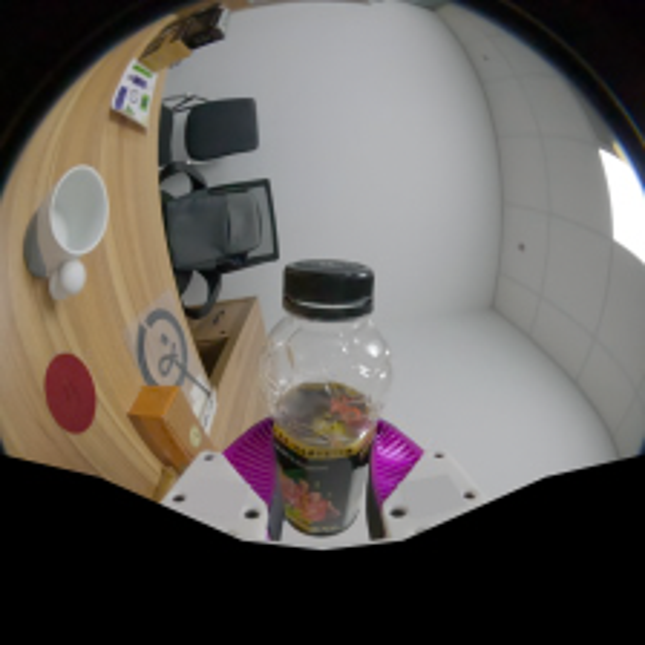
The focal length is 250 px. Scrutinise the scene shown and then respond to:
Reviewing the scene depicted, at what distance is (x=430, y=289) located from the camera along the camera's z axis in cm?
177.8

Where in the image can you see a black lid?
(329,286)

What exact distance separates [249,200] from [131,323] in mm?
855

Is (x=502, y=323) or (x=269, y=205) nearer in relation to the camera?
(x=269, y=205)

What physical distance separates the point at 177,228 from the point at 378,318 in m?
1.446

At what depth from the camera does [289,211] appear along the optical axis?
4.739 ft

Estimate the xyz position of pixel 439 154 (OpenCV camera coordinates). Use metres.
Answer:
(0.811, -1.178, 1.334)

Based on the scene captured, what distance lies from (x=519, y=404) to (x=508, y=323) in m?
0.941

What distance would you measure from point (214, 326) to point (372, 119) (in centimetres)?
156.5

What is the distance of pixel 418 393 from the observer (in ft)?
3.953

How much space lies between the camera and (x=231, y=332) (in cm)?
94.5

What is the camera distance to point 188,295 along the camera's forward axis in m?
1.555

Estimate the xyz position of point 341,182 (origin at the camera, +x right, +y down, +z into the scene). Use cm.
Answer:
(10.6, -86.1, 139.8)

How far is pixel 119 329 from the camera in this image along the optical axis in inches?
10.68

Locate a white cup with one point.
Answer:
[76,208]

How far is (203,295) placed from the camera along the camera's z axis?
1.578 meters

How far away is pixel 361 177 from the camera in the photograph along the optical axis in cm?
139.1

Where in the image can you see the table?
[102, 318]

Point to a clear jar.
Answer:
(326,390)

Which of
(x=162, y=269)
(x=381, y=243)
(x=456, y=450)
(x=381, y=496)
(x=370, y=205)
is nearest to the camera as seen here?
(x=381, y=496)
